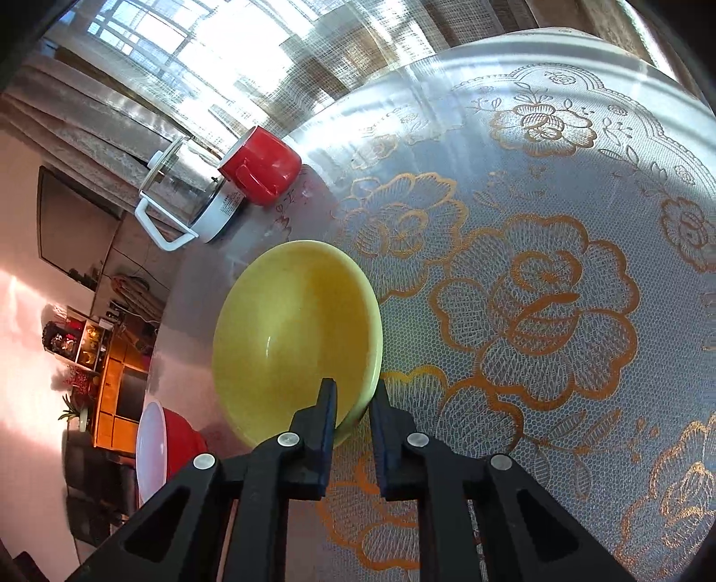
Please tell me the depth of the spot at (x=442, y=132) as seen from the camera. I need it in cm. Round it.
20 cm.
How far is the spot at (x=327, y=212) from where the picture was taken, in cm? Round it.
24 cm.
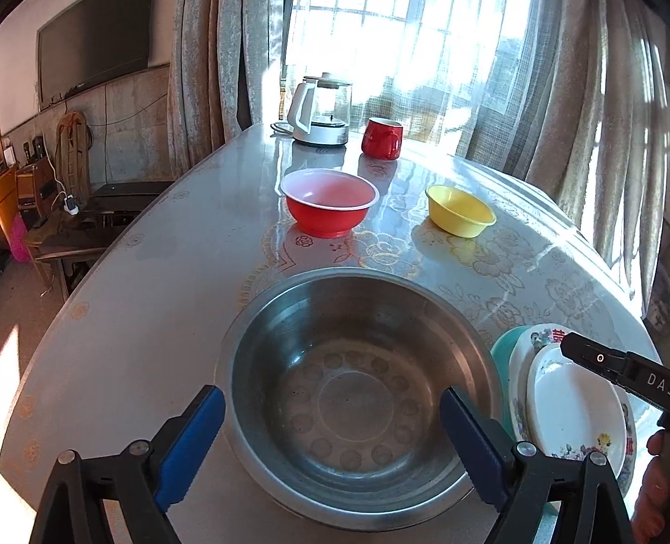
Please tell me the depth of the spot at (x=263, y=523) as seen from the camera. I need it in cm. Round it.
12 cm.
How far is the spot at (x=300, y=253) from where the picture was taken, in cm? Round it.
31 cm.
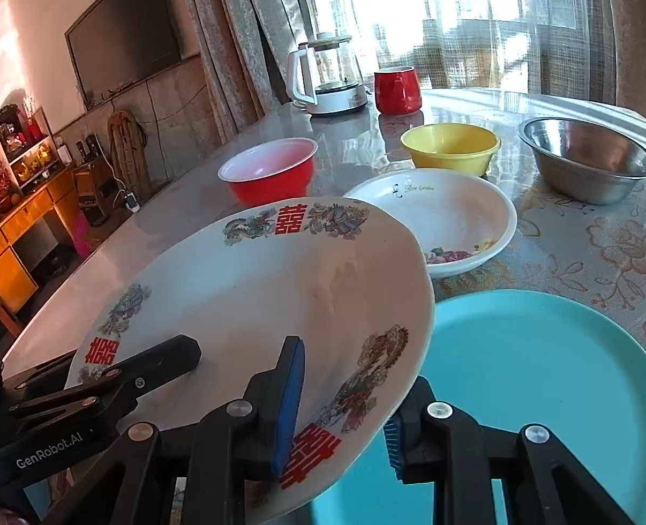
Please tell me the depth of the spot at (x=257, y=440) as seen from the camera. I need it in cm. Round it.
7 cm.
How far is the spot at (x=76, y=381) from where the picture was taken, in cm? Round it.
14 cm.
